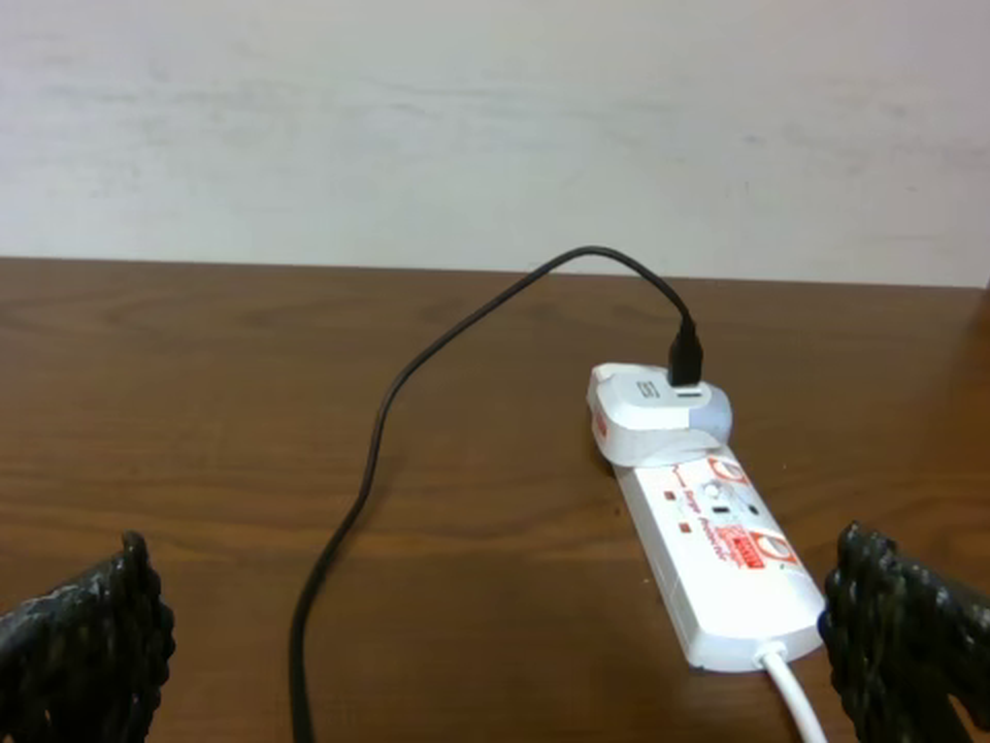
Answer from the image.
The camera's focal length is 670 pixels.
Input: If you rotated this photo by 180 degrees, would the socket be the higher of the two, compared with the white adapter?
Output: yes
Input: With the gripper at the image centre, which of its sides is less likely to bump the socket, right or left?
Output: left
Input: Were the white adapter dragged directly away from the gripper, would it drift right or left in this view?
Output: right
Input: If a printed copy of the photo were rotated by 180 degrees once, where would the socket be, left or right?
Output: left
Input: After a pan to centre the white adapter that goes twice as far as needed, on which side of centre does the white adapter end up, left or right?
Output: left
